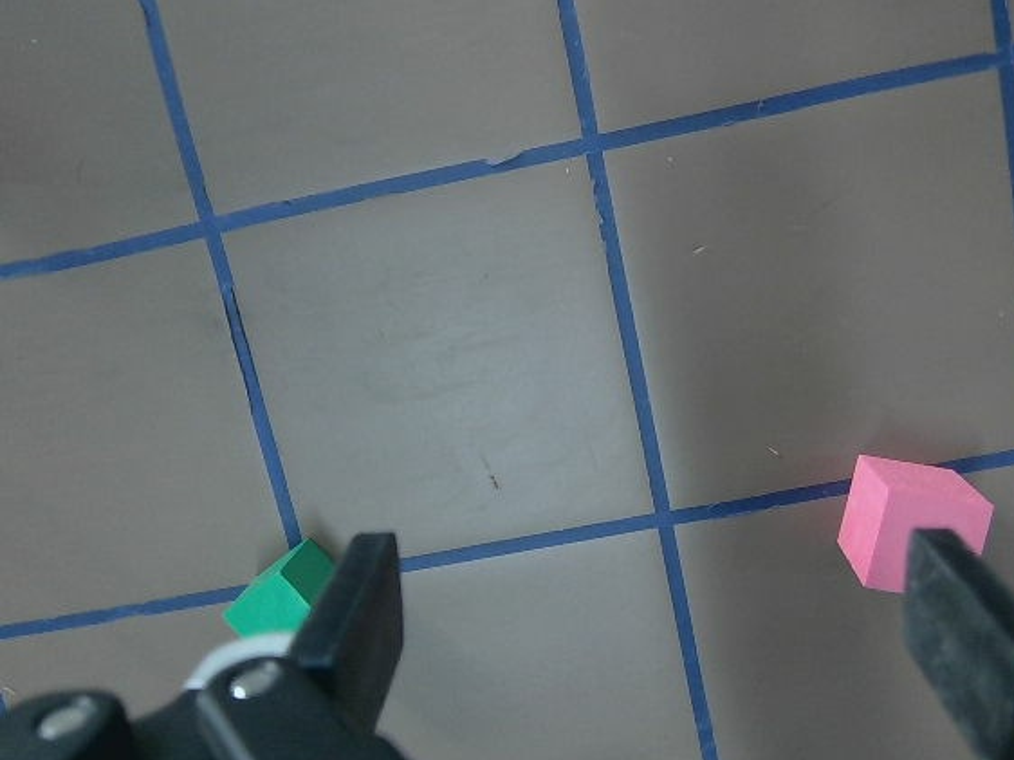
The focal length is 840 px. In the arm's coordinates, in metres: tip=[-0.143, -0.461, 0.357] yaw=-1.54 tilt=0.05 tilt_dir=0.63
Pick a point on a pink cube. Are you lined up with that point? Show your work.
Pink cube: pixel (899, 497)
Going straight down, the gripper lands at: (641, 307)
Offset right in the picture: about 0.140 m
Offset up in the picture: about -0.098 m
Picture right, in the arm's axes = (cos(yaw), sin(yaw)) = (cos(-1.54), sin(-1.54)) = (0.031, -1.000)
Picture up, in the arm's axes = (-sin(yaw), cos(yaw)) = (1.000, 0.031)
Move = offset right * picture right + offset up * picture up = 0.140 * (0.031, -1.000) + (-0.098) * (1.000, 0.031) = (-0.094, -0.143) m
New position = tip + move = (-0.143, -0.461) + (-0.094, -0.143) = (-0.237, -0.604) m
Length of the move = sqrt((-0.094)^2 + (-0.143)^2) = 0.171 m
Lined up (within 0.02 m)? 0.171 >= 0.02, so no
